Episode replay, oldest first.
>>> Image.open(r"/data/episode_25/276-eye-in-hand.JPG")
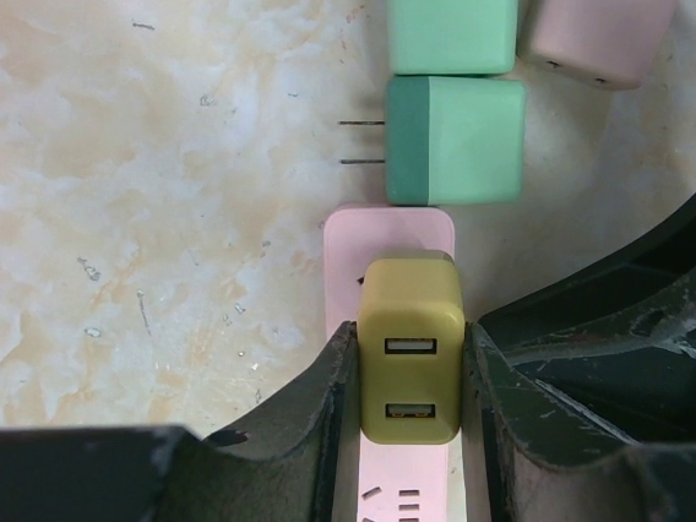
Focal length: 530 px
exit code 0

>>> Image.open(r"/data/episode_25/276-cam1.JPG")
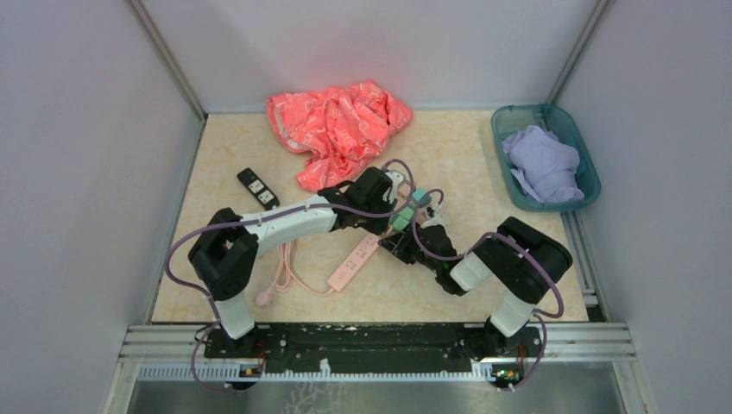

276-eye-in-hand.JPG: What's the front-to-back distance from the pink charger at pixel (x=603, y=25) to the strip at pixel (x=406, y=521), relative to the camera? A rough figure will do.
about 4 centimetres

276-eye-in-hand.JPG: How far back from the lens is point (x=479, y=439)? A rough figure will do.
about 9 centimetres

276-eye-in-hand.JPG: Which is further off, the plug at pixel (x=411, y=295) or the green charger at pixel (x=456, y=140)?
the green charger

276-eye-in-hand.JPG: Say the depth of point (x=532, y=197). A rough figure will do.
about 20 centimetres

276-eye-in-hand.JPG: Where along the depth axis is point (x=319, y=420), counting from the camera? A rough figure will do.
about 8 centimetres

